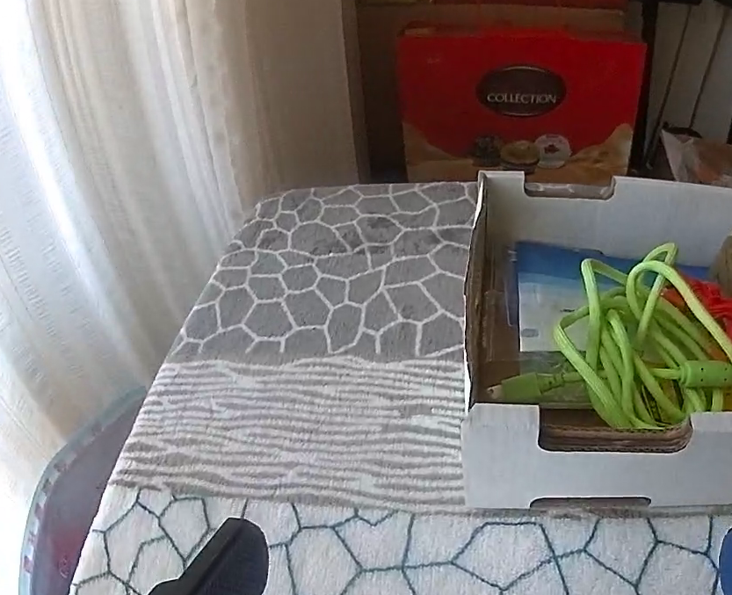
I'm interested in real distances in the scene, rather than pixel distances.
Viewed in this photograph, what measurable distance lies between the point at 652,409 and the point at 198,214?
16.92 inches

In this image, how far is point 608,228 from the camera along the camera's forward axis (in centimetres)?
29.9

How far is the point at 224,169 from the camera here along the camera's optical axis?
0.46 m

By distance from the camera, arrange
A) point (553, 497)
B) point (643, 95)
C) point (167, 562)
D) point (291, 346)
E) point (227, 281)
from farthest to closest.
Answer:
1. point (643, 95)
2. point (227, 281)
3. point (291, 346)
4. point (167, 562)
5. point (553, 497)

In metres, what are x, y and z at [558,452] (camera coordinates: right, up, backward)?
(0.065, -0.053, -0.172)

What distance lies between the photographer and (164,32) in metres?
0.38

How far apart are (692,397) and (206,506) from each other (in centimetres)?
22.8

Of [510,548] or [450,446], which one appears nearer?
[510,548]

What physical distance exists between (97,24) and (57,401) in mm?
342

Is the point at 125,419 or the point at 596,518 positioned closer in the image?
the point at 596,518

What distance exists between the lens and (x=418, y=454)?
241 mm

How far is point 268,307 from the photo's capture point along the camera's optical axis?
13.54 inches

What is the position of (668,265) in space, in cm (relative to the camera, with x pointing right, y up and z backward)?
(13.1, 1.7, -21.3)

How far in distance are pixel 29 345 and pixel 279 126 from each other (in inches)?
13.09

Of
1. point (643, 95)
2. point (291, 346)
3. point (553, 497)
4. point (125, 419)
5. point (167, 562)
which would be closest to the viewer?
point (553, 497)

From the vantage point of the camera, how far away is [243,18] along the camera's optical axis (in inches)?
15.88

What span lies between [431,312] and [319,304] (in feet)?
0.23

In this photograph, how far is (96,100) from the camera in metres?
0.39

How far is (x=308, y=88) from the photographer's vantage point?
1.924ft

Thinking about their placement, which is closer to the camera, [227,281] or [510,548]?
[510,548]

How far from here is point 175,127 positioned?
1.434 ft

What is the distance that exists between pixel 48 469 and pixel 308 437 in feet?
1.16

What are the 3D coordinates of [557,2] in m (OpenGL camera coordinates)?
(0.242, 0.430, -0.658)
